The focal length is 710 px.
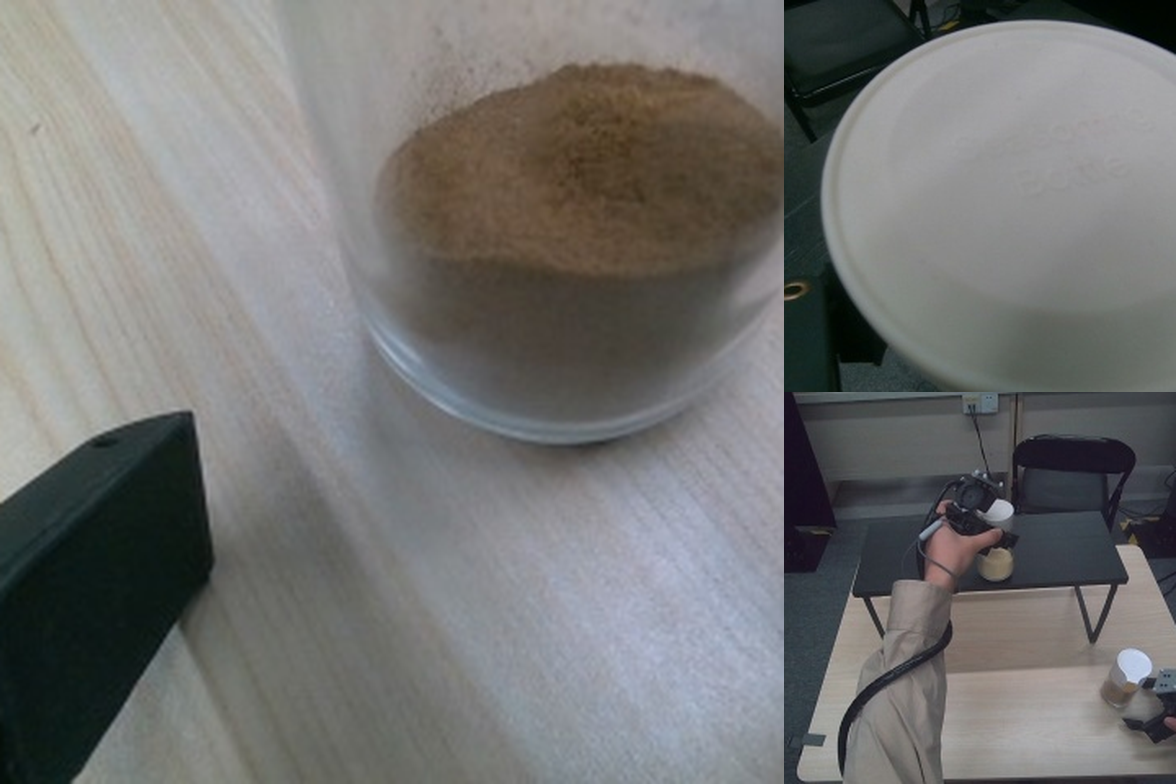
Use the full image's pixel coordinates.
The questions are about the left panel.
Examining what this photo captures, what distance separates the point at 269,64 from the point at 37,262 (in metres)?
0.079

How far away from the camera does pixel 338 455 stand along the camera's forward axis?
0.140 meters

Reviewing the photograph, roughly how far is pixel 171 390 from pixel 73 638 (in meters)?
0.084

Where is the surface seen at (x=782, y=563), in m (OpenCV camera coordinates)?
(0.069, 0.030, 0.117)

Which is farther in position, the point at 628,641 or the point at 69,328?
the point at 69,328

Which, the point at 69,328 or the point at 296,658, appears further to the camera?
the point at 69,328

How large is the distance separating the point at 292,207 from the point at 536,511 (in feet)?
0.301

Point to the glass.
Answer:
(579, 210)

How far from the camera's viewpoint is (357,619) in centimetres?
12.5

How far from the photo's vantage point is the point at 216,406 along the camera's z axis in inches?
5.84

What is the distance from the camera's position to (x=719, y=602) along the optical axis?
116 millimetres

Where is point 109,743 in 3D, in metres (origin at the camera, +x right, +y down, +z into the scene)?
(-0.039, 0.050, 0.105)

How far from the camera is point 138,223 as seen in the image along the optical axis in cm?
17.3

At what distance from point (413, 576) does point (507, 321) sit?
5.0 cm

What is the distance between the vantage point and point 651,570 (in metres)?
0.120

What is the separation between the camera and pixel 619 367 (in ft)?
0.364

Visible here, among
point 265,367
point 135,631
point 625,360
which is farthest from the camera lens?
point 265,367

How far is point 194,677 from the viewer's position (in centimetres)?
12.4
